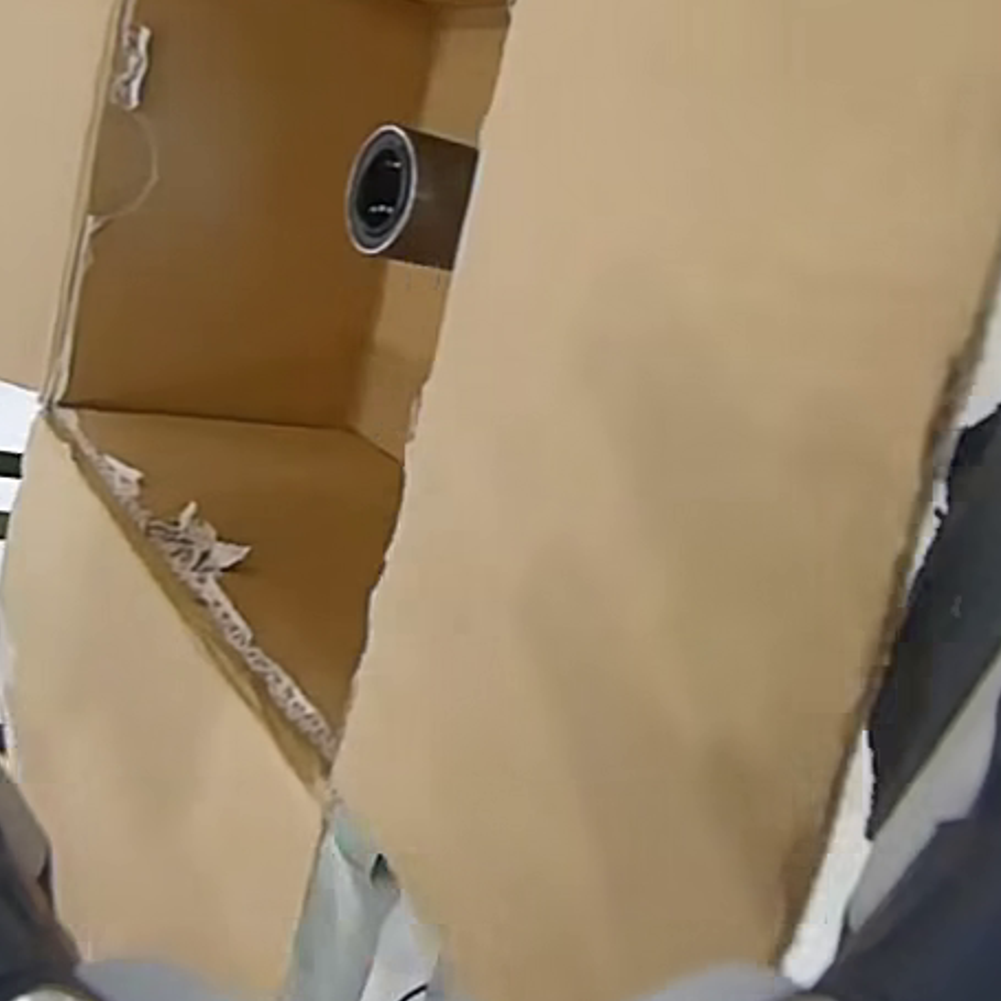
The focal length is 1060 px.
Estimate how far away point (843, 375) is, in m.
0.118
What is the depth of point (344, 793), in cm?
21.2
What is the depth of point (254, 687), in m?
0.263
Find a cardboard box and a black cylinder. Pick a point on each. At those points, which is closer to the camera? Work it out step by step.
Cardboard box: pixel (535, 553), depth ≈ 16.9 cm
Black cylinder: pixel (408, 199), depth ≈ 38.9 cm
Compare the depths: 16.9 < 38.9
Closer: cardboard box
